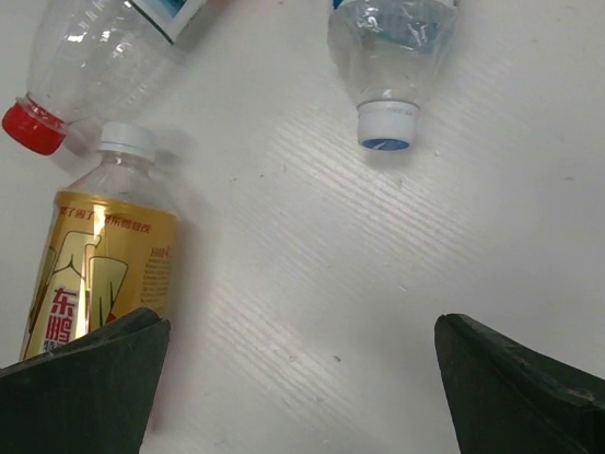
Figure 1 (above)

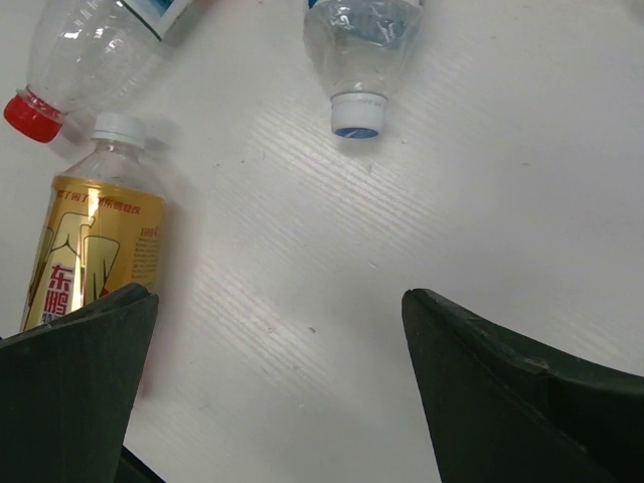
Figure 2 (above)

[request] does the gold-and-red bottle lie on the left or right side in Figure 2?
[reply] left
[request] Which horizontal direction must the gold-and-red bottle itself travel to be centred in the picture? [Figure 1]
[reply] right
